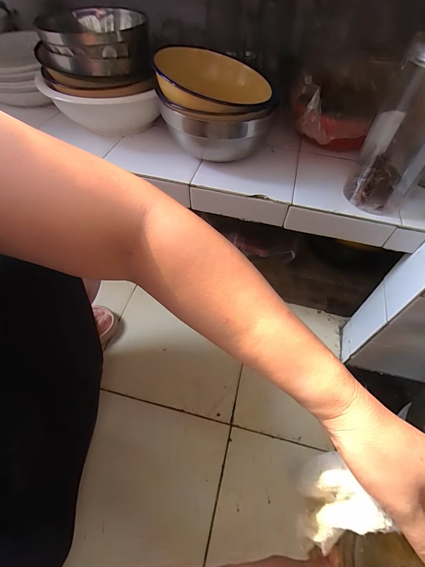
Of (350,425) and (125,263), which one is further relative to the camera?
(125,263)

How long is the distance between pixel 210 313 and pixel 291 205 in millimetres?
257

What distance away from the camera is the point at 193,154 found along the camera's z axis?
423 millimetres

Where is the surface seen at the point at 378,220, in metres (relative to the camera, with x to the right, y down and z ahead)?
(0.231, -0.088, 0.382)

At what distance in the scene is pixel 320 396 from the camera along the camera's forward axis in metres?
0.196

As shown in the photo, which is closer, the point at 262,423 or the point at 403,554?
the point at 403,554

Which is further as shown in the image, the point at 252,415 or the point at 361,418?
the point at 252,415

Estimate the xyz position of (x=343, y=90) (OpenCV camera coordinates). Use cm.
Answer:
(22.8, -33.5, 47.2)

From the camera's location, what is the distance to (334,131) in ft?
1.316

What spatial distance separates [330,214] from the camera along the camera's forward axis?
1.279ft

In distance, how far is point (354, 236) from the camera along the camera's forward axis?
16.07 inches

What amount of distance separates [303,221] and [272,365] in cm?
27.3

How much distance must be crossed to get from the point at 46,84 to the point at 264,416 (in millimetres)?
674

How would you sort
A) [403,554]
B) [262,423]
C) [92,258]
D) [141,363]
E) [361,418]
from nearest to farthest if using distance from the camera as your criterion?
[361,418], [92,258], [403,554], [262,423], [141,363]

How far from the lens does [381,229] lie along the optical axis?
38.8 centimetres

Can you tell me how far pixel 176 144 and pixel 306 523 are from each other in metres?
0.495

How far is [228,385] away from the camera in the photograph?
1.904 ft

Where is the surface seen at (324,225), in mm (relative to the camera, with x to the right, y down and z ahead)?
(167, -86, 408)

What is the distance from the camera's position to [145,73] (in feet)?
1.336

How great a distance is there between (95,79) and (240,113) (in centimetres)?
22.1

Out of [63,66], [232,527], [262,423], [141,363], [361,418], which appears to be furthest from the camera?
[141,363]

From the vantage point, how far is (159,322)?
2.151 feet

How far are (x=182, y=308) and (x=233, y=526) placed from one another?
44.3cm
